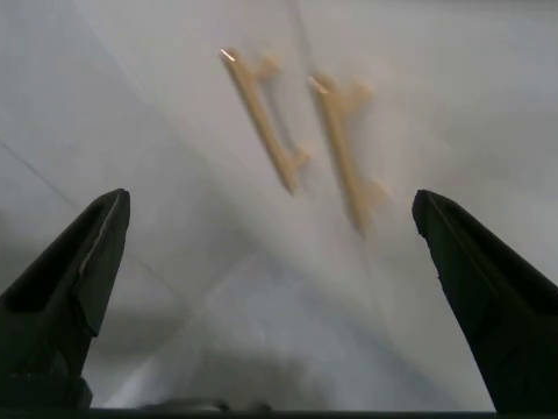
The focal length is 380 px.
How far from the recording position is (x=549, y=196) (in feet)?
0.578

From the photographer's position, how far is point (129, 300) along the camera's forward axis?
799mm

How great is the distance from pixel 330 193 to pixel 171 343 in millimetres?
753

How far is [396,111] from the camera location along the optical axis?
0.665 feet

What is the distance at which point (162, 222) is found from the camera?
755 mm

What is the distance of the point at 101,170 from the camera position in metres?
0.617

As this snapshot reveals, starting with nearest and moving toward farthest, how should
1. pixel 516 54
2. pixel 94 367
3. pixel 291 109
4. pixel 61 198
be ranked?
pixel 516 54
pixel 291 109
pixel 61 198
pixel 94 367

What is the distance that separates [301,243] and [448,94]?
0.423 meters

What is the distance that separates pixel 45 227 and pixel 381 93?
24.05 inches

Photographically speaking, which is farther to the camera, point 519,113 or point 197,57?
point 197,57

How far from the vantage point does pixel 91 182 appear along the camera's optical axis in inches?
24.32

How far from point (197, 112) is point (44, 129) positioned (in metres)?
0.254

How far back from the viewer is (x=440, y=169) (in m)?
0.215

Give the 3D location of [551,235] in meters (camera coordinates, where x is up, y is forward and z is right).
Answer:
(-0.013, 0.195, 0.130)

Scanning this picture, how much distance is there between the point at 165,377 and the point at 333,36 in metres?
0.902

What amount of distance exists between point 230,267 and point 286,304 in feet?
0.547

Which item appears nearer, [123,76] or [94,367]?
[123,76]

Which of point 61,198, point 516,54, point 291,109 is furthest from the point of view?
point 61,198

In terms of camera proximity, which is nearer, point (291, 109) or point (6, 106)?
point (291, 109)

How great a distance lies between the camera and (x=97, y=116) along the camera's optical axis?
0.565 m

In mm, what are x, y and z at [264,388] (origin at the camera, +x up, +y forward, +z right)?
(-376, 805, -32)

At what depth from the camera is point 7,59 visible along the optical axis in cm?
45.9

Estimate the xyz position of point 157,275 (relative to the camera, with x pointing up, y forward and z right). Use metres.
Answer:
(-0.143, 0.815, -0.265)
